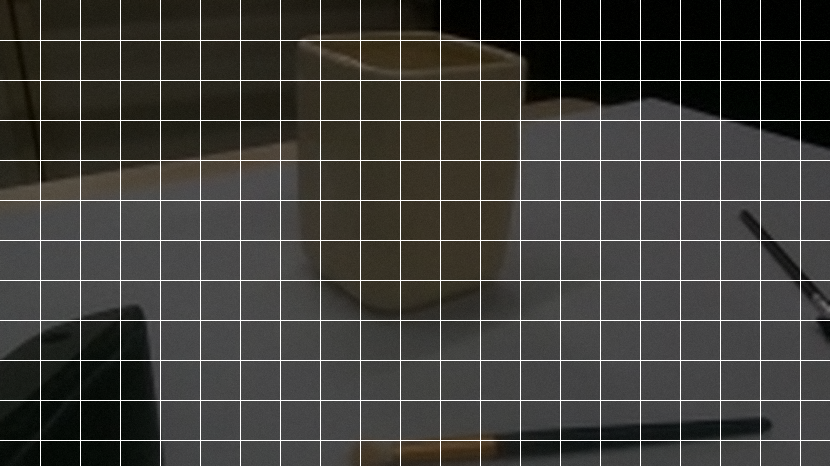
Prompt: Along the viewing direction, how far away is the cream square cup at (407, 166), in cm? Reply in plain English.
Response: Around 30.4 cm.

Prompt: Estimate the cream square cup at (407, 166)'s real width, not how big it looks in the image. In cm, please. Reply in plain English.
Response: Something like 9.8 cm.

